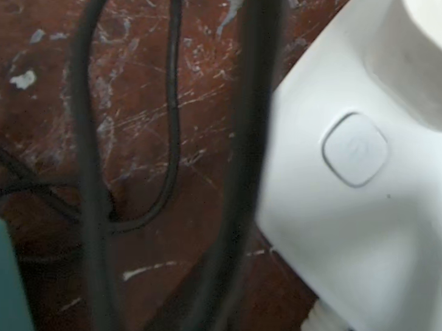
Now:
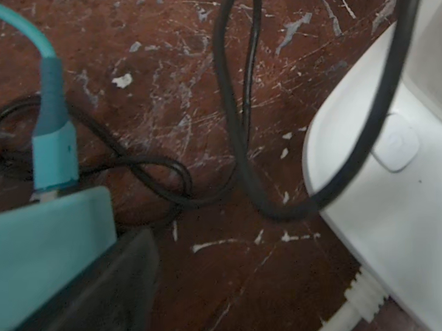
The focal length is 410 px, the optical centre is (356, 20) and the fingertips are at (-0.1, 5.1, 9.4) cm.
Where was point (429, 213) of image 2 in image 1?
[399, 234]
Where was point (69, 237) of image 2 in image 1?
out of view
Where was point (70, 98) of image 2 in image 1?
out of view
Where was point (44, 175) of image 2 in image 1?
out of view
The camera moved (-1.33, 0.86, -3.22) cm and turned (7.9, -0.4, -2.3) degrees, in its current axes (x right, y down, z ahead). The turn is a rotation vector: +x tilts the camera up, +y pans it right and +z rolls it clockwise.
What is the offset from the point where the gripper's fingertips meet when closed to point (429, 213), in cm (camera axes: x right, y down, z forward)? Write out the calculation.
In image 1: (399, 234)
Lens distortion: small
Without the rotation = (399, 234) rotated by (-7.9, 0.4, 2.3) degrees = (395, 314)
Shift in y = 314 - 213 = 101 px
Pixels from centre = 314 - 20 = 294 px
Depth = (focal length × move down - pixels from centre × move ahead) / shift = (410 × 0.86 - 294 × (-3.22)) / 101 = (352.6 - (-946.68)) / 101 = 1299.28 / 101 = 12.9 cm
Right of the camera ≈ 2.3 cm
Down from the camera ≈ 5.7 cm
From the fingertips = (right, down, depth) - fingertips = (2.3, 5.7, 12.9) - (-0.1, 5.1, 9.4) = (2.4, 0.6, 3.5) cm
Between the fingers? no
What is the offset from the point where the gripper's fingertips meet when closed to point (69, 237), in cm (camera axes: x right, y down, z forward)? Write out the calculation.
In image 1: out of view, so can't triangulate
Estimated depth ≈ 10.9 cm
Right of the camera ≈ -7.7 cm
Down from the camera ≈ 5.4 cm
From the fingertips = (right, down, depth) - fingertips = (-7.7, 5.4, 10.9) - (-0.1, 5.1, 9.4) = (-7.6, 0.3, 1.5) cm
Between the fingers? no
